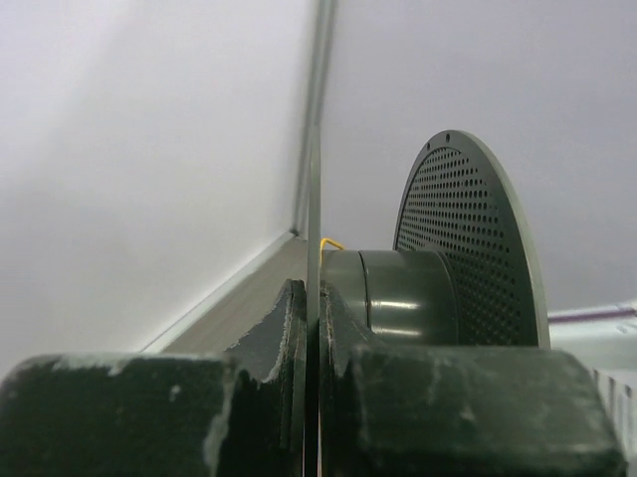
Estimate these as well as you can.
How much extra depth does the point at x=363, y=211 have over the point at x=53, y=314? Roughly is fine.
15 in
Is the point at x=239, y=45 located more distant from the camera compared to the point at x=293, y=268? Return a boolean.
False
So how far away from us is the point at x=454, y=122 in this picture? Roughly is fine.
28 in
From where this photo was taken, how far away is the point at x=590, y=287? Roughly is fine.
28 in
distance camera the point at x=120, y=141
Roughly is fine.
20 in
